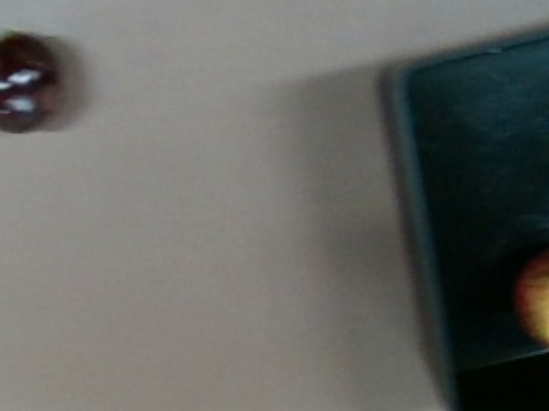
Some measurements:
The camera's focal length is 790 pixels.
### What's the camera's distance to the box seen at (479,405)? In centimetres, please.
around 53.3 centimetres

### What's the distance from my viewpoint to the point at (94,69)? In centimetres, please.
around 50.9 centimetres

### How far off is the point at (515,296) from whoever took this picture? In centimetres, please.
around 56.5 centimetres

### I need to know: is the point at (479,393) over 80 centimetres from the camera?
no

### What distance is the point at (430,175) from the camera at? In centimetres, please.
around 54.1 centimetres

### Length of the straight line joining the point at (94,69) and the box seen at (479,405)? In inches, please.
around 13.3 inches

